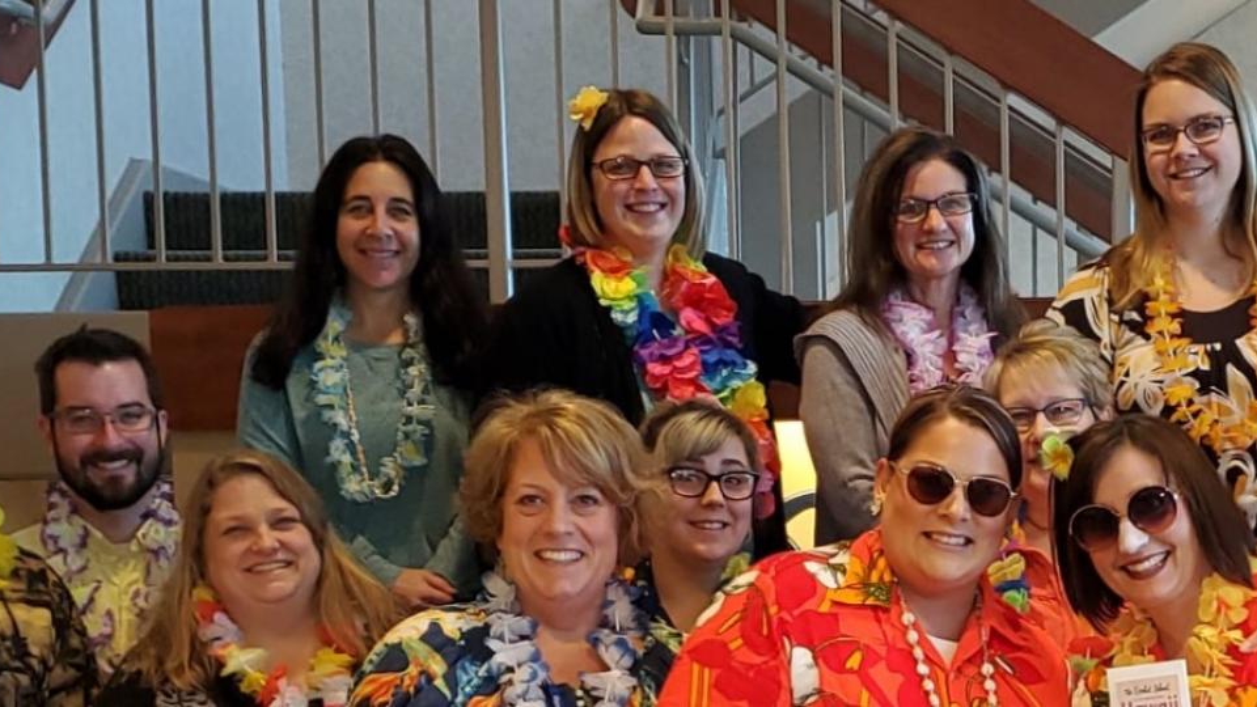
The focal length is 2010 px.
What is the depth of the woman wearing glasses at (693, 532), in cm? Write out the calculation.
Endpoints: (693, 401), (689, 630)
True size ≈ 30.8 cm
Size in pixels = √((693 − 689)² + (630 − 401)²) = 229 px
Depth = focal length × true size / size in pixels = 2010 × 30.8 / 229 = 270.3 cm
